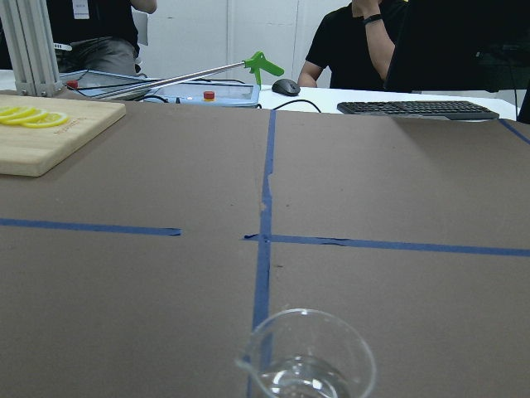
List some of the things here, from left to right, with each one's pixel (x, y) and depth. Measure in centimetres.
- yellow lemon slice: [8, 109], 49.9 cm
- yellow lemon slice: [20, 112], 49.4 cm
- wooden cutting board: [24, 151], 41.5 cm
- yellow lemon slice: [37, 114], 50.2 cm
- yellow lemon slice: [53, 118], 50.3 cm
- green reacher grabber tool: [257, 62], 120.0 cm
- black computer mouse: [287, 87], 122.2 cm
- black computer monitor: [441, 45], 69.8 cm
- black computer keyboard: [450, 109], 109.8 cm

